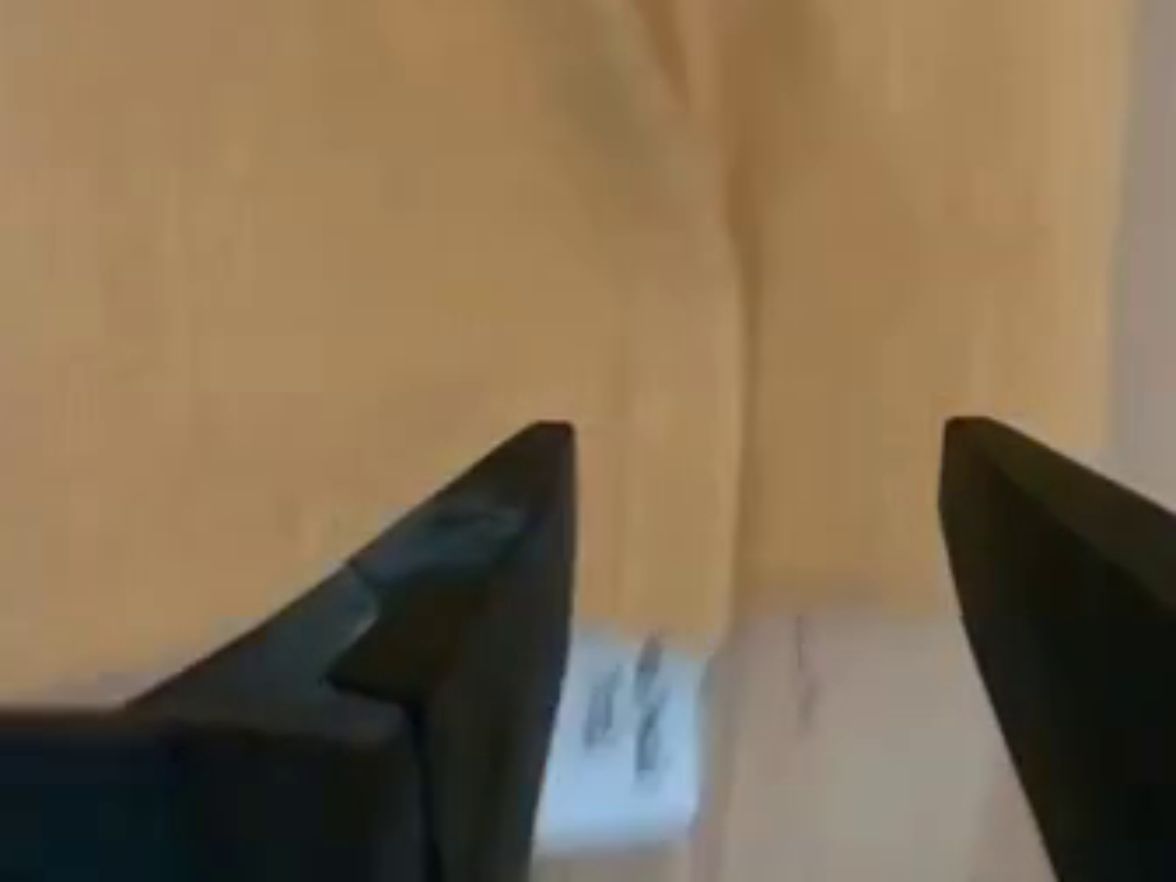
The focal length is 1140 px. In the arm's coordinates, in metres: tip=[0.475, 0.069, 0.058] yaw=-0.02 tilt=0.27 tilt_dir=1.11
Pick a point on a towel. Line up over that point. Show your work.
Towel: pixel (712, 190)
Where the gripper would land: (680, 371)
Gap right in the image ~ 0.004 m
Gap up in the image ~ 0.027 m
Image right, in the arm's axes = (cos(yaw), sin(yaw)) = (cos(-0.02), sin(-0.02)) = (1.000, -0.020)
Image up, in the arm's axes = (-sin(yaw), cos(yaw)) = (0.020, 1.000)
Move = gap right * image right + gap up * image up = 0.004 * (1.000, -0.020) + 0.027 * (0.020, 1.000) = (0.005, 0.027) m
Target = tip + move = (0.475, 0.069) + (0.005, 0.027) = (0.480, 0.096) m
Length of the move = sqrt(0.005**2 + 0.027**2) = 0.027 m
Lined up already (within 0.02 m)? 0.027 >= 0.02, so no
